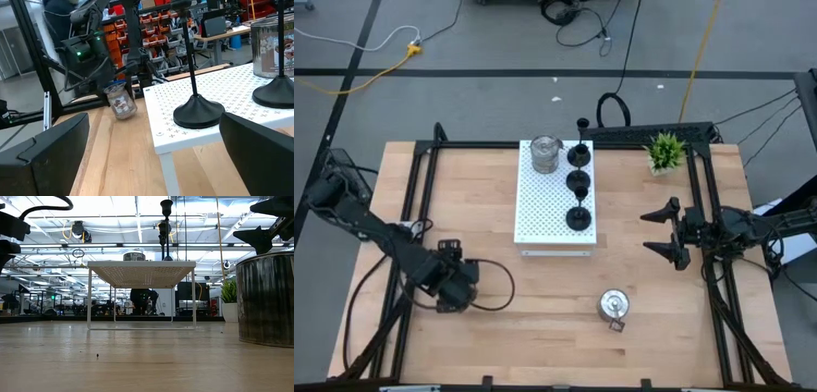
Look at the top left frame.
the black holders at (198, 110) side relative to gripper (left/right): right
